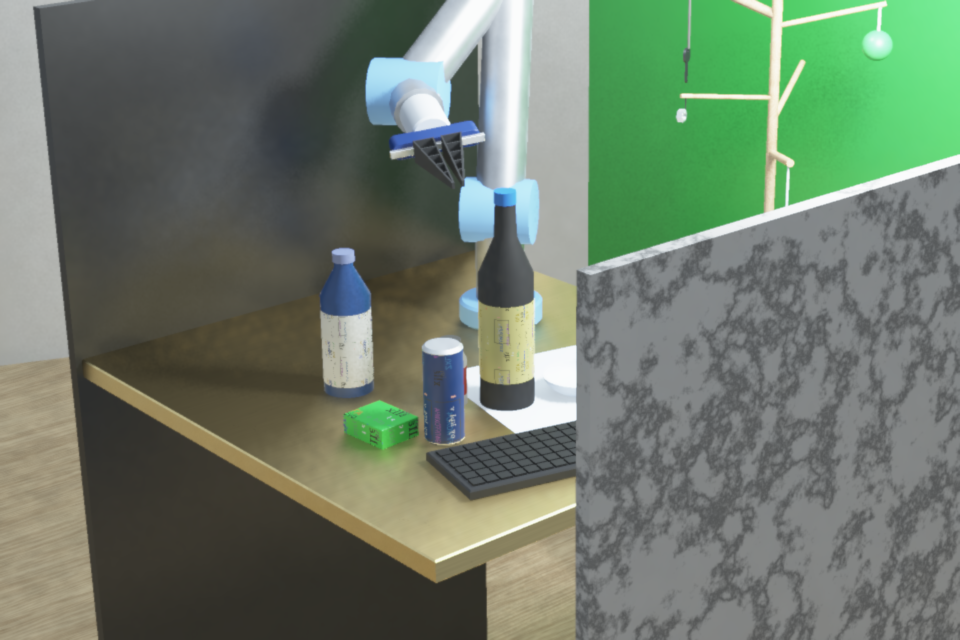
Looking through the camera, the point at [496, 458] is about 7.5 ft away.
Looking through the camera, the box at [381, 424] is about 7.7 ft away.
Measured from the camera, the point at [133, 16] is 8.4 ft away.
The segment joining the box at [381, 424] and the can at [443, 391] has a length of 0.3 ft.
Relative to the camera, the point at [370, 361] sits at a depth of 8.3 ft.
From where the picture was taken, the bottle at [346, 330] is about 8.1 ft away.
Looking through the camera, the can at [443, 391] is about 7.6 ft away.
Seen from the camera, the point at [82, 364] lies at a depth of 8.8 ft.
